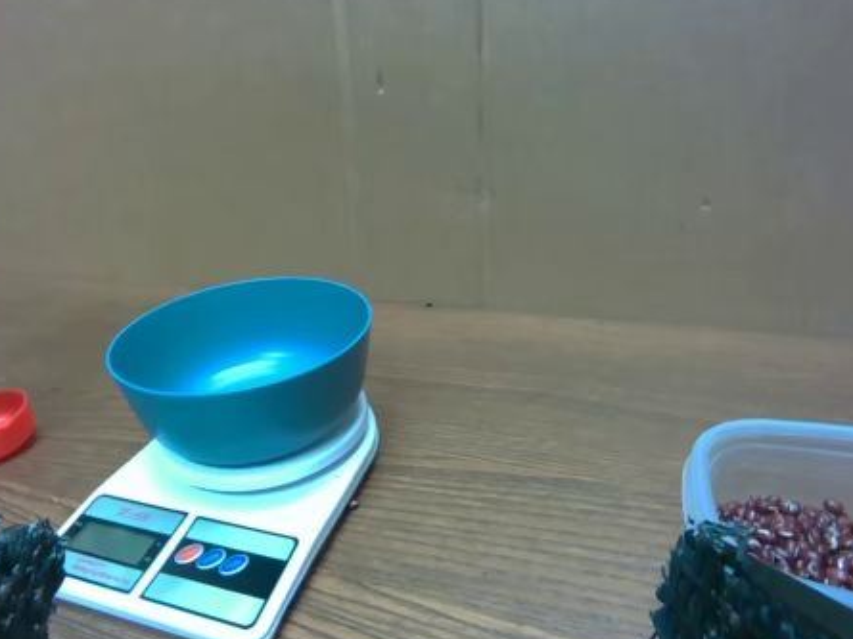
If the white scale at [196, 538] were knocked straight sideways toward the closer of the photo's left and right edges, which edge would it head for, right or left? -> Left
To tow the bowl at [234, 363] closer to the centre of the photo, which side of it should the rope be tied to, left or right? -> Right
